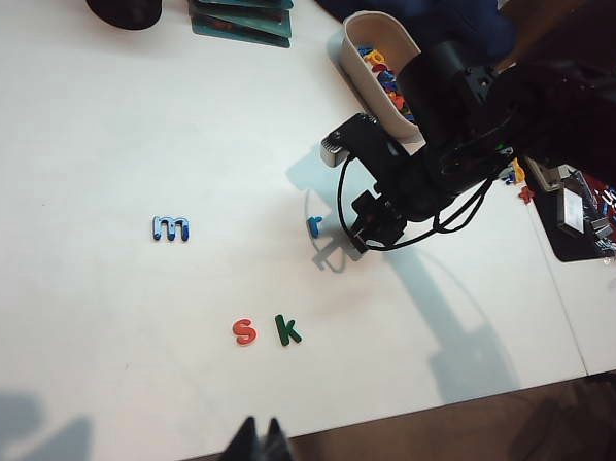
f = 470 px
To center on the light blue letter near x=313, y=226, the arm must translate right.
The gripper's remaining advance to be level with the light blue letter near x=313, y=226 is forty-two centimetres.
